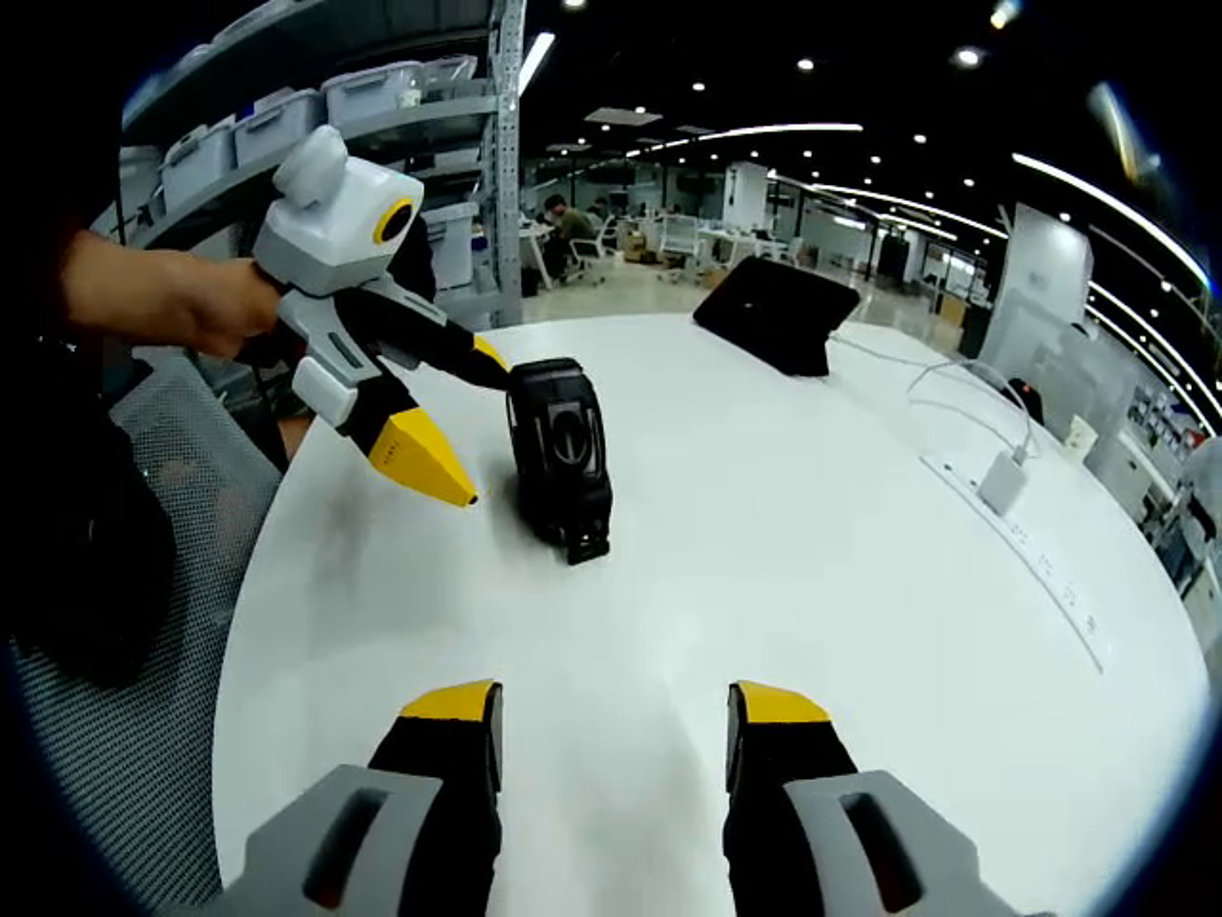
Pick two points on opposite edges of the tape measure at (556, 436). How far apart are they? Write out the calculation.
True size: about 11.2 cm
Opposite edges: (546, 359), (574, 563)
Apparent size = sqrt((574 - 546)^2 + (563 - 359)^2) = 206 px
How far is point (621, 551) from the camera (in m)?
0.226
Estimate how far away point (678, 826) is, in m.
0.113
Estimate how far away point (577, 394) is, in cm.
20.3
